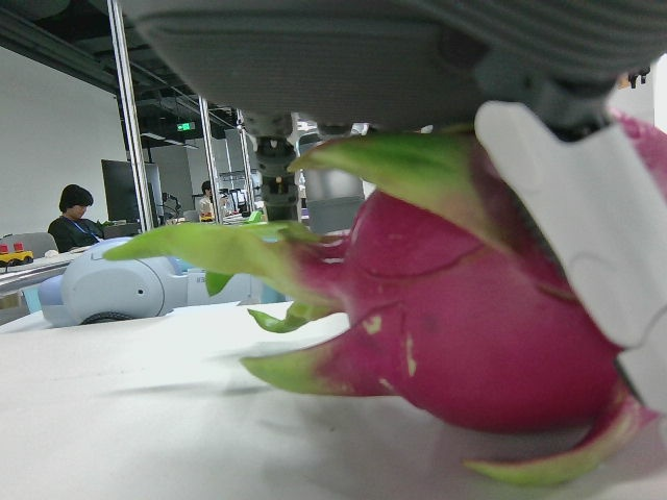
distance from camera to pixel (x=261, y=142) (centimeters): 13.8
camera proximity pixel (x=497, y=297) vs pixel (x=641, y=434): pixel (x=497, y=297)
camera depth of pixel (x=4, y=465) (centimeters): 17.4
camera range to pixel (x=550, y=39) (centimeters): 6.4
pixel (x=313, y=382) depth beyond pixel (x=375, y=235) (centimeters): 3.1
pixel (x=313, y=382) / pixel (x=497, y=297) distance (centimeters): 7.1
